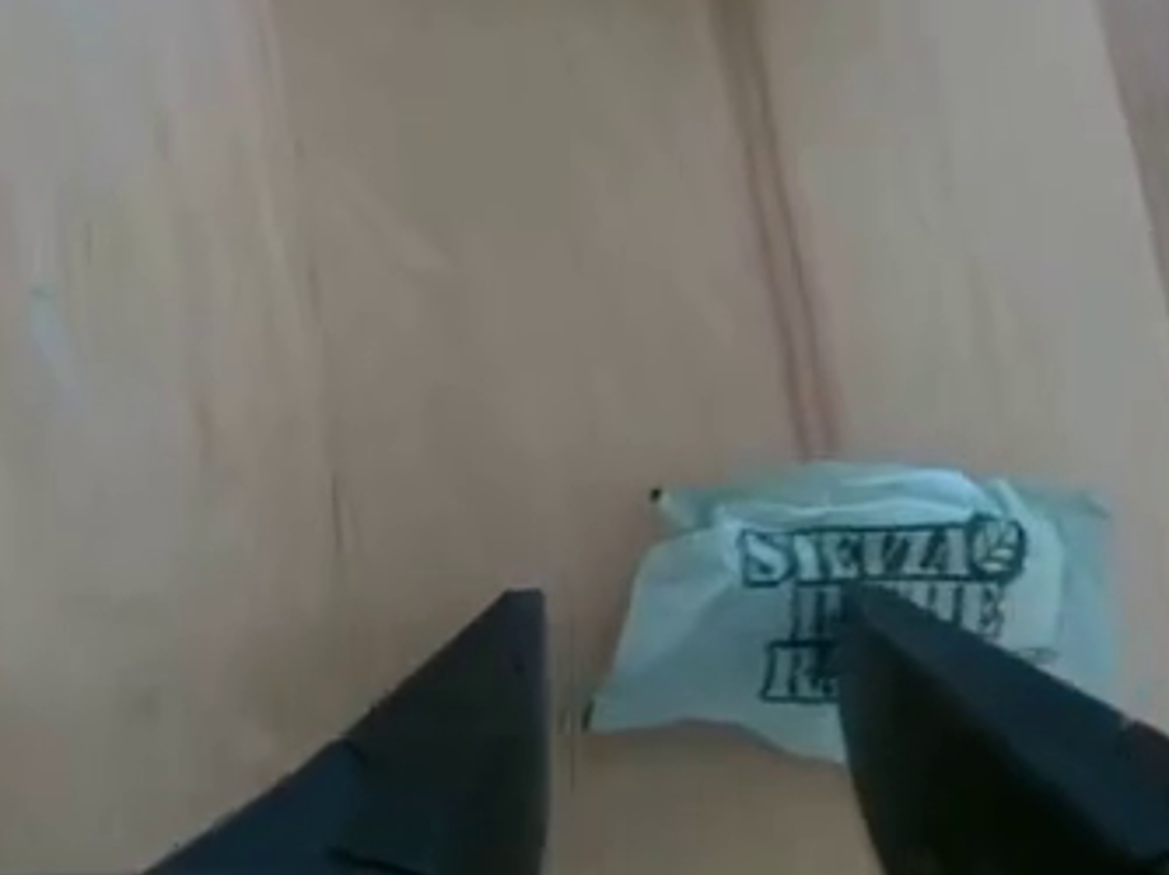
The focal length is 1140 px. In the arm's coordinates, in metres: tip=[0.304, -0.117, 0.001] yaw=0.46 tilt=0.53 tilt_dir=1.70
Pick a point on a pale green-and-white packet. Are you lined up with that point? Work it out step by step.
Pale green-and-white packet: at (985, 547)
Spot straight below the gripper: (685, 623)
Error right in the picture ~ 0.030 m
Error up in the picture ~ 0.007 m
Picture right, in the arm's axes = (cos(yaw), sin(yaw)) = (cos(0.46), sin(0.46)) = (0.896, 0.444)
Picture up, in the arm's axes = (-sin(yaw), cos(yaw)) = (-0.444, 0.896)
Move = error right * picture right + error up * picture up = 0.030 * (0.896, 0.444) + 0.007 * (-0.444, 0.896) = (0.024, 0.020) m
New position = tip + move = (0.304, -0.117) + (0.024, 0.020) = (0.328, -0.097) m
Length of the move = sqrt(0.024**2 + 0.020**2) = 0.031 m
Lined up (within 0.02 m)? 0.031 >= 0.02, so no
